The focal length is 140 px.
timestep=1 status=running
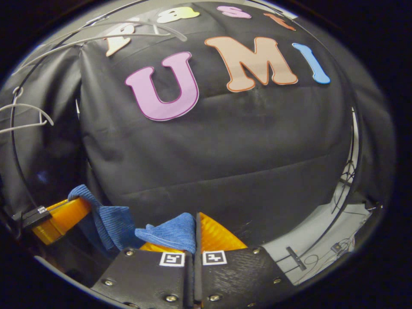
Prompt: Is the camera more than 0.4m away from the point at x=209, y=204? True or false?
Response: True

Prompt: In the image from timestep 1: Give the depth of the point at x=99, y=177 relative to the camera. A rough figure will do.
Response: 0.49m

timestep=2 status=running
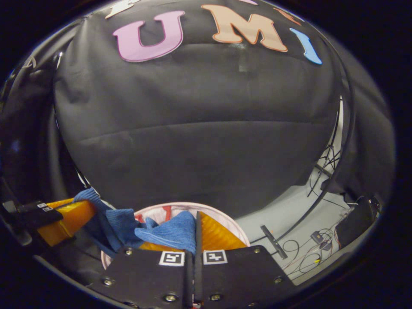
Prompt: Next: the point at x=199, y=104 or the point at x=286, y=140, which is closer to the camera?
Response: The point at x=199, y=104

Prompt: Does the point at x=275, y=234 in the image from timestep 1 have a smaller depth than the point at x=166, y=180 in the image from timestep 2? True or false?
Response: False

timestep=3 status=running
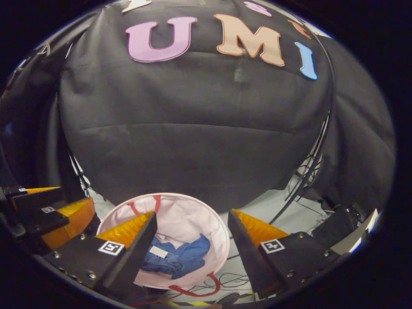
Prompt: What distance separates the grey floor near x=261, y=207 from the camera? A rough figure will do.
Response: 1.25m

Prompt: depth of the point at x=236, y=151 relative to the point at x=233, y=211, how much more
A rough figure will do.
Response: 0.51m

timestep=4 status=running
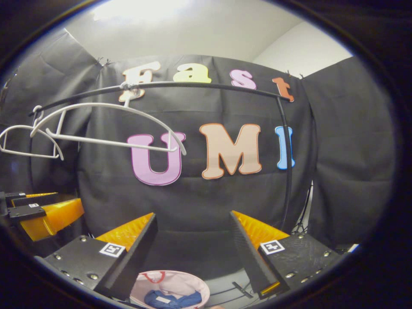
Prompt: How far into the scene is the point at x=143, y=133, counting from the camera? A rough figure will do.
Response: 0.65m

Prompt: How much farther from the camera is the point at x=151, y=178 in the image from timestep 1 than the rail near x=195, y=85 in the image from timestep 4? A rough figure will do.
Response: 0.21m

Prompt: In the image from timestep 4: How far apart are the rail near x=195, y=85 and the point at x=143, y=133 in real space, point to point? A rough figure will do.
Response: 0.45m

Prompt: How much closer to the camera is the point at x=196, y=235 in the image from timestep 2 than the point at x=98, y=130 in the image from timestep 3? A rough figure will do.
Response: 0.33m

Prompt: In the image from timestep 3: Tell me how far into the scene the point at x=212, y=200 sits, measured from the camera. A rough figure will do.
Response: 0.89m

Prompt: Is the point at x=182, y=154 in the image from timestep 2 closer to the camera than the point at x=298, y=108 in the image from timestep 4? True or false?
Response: True

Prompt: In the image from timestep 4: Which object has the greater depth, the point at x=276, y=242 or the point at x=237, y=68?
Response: The point at x=237, y=68

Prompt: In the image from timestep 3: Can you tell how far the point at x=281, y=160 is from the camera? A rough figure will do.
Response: 0.79m

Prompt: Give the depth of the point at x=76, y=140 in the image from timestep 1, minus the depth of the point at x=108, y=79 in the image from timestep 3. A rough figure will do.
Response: 0.07m

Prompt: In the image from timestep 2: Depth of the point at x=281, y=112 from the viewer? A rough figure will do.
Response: 0.49m

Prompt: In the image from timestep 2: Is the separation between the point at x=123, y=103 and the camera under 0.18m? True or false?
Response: False

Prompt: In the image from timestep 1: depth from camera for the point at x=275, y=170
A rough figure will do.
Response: 0.53m

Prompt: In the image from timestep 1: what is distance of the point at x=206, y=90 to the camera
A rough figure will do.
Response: 0.46m

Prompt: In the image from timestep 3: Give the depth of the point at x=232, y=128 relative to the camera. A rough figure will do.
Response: 0.58m

